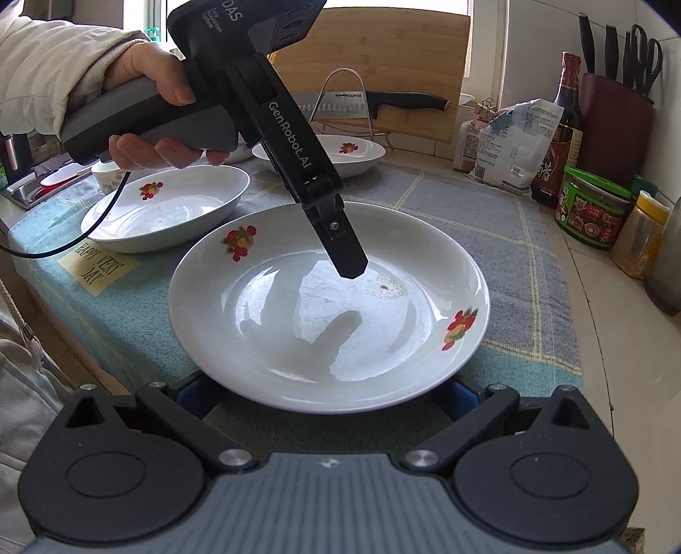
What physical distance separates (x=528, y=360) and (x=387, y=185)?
285 mm

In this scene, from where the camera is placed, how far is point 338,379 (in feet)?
0.47

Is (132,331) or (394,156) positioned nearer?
(132,331)

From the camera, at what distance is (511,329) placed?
0.614 ft

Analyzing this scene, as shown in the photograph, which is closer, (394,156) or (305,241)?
(305,241)

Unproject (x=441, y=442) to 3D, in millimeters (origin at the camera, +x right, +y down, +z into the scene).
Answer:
(25, 33, 62)

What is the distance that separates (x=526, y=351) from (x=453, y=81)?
0.43 meters

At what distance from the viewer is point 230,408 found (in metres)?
0.14

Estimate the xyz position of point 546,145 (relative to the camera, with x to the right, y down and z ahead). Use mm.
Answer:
(302, -204, 331)

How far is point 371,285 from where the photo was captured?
0.691 feet

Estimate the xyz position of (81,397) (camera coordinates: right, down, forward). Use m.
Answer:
(-0.074, 0.031, 0.069)

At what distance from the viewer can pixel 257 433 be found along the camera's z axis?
134 mm

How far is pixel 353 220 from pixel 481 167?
12.00 inches

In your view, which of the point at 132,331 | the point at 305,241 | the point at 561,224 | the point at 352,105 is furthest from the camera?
the point at 352,105

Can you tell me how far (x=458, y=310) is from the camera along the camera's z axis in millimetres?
160

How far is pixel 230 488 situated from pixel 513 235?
0.34m

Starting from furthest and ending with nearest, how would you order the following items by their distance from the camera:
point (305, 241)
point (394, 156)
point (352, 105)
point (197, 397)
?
point (394, 156) → point (352, 105) → point (305, 241) → point (197, 397)

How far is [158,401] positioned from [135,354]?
0.12 metres

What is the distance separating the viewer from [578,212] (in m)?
0.29

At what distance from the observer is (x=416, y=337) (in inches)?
6.52

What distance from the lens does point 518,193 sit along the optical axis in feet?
1.26

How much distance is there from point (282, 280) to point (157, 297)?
0.305ft

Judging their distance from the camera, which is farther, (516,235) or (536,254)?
(516,235)
